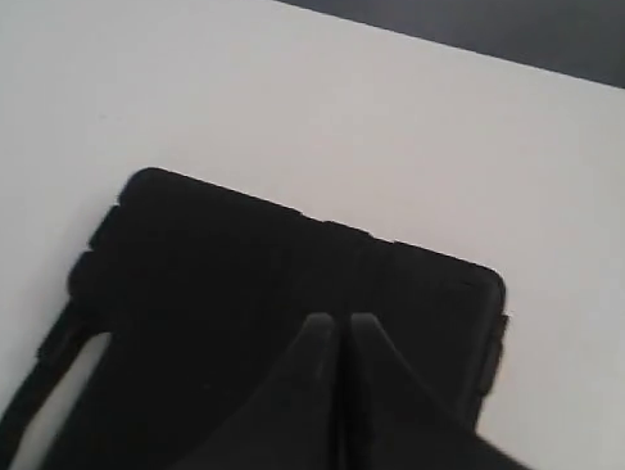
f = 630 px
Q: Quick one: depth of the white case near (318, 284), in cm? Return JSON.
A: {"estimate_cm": null}
Q: Is the spot at pixel (575, 188) nearer to the point the photo was taken from than the case near (216, 288)? Return JSON.
A: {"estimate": false}
